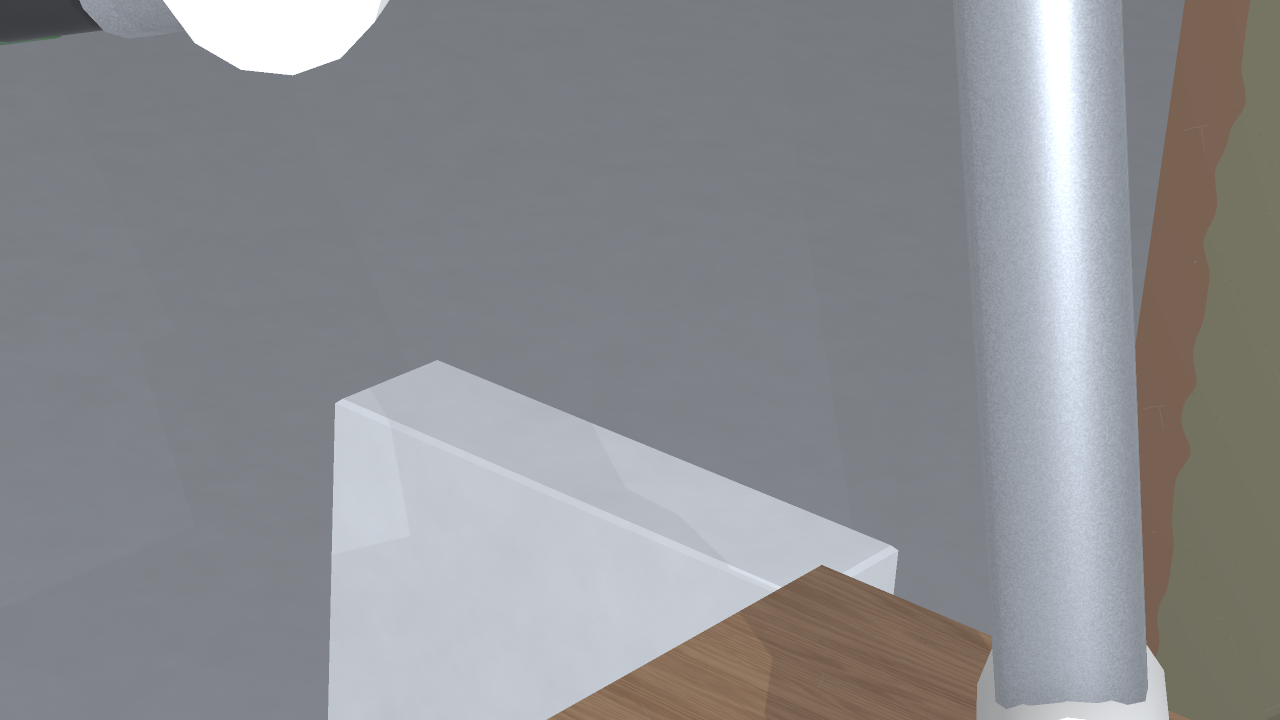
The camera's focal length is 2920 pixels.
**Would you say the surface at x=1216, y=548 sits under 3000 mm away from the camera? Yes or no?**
yes

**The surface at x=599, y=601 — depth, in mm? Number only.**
2082

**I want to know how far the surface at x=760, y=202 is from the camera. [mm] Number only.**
3985

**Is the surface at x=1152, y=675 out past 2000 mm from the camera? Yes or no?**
no

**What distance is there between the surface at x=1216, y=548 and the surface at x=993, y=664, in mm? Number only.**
620

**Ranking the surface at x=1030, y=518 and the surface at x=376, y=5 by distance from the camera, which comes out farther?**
surface at x=1030, y=518

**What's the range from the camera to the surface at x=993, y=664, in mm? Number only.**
1061

